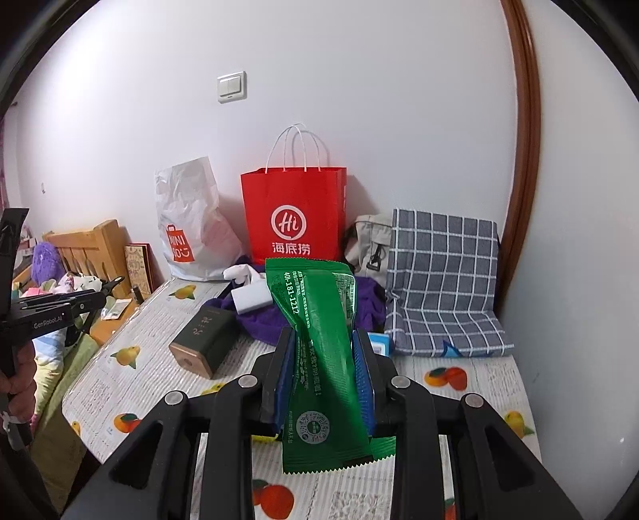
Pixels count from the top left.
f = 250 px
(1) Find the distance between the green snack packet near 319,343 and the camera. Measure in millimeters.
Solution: 111 mm
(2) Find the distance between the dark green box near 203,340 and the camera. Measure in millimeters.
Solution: 365 mm
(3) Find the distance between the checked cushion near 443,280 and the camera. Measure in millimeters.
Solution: 492 mm
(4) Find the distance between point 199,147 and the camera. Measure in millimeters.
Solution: 607 mm
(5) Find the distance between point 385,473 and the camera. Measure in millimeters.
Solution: 236 mm
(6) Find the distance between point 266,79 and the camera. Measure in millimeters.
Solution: 492 mm
